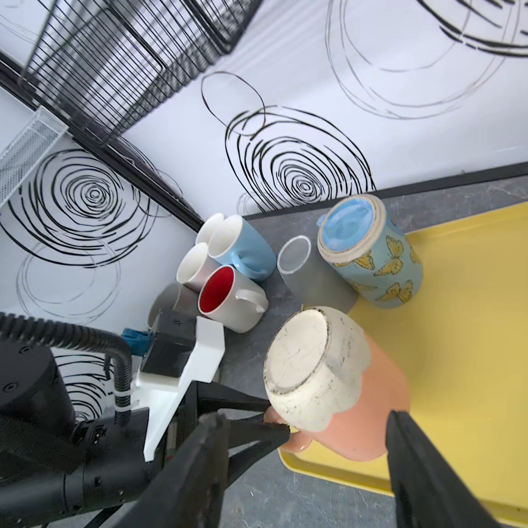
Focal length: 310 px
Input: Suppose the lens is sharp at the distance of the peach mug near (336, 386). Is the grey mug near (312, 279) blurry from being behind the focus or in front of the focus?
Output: behind the focus
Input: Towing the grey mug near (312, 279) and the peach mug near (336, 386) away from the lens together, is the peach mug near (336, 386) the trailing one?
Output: yes
